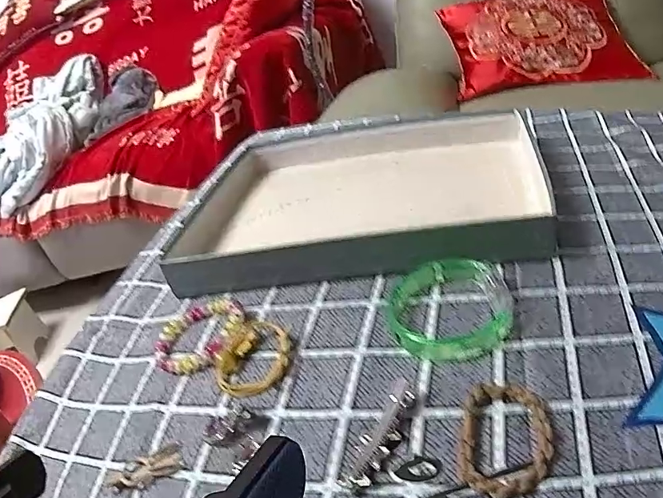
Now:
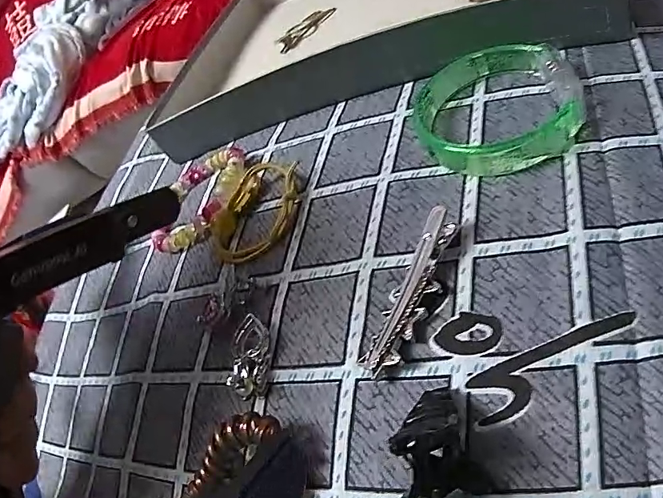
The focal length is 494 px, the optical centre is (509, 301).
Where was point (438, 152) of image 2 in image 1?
[402, 338]
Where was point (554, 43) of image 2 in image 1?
[495, 262]
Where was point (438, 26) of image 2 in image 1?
[406, 238]
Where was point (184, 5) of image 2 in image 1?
[171, 131]
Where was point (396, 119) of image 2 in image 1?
[370, 306]
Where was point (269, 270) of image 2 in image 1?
[263, 405]
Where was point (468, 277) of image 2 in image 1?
[420, 431]
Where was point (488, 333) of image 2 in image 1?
[433, 470]
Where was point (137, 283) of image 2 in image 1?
[137, 390]
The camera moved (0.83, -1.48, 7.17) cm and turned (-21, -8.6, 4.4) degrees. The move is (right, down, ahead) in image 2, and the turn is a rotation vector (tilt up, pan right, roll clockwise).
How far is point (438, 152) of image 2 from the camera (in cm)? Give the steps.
In image 1: (402, 338)
Lens distortion: small
Without the rotation = (402, 338) rotated by (21, 8.6, -4.4) degrees = (472, 159)
Parallax in x = 472 - 438 = 34 px
Pixels from centre = 472 - 509 = -37 px
Depth = (focal length × move right - pixels from centre × move ahead) / parallax = (494 × 0.83 - (-37) × 7.17) / 34 = (410.02 - (-265.29)) / 34 = 675.31 / 34 = 19.9 cm
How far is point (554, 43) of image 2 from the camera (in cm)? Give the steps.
In image 1: (495, 262)
Lens distortion: too large to triangulate
Depth ≈ 22.1 cm
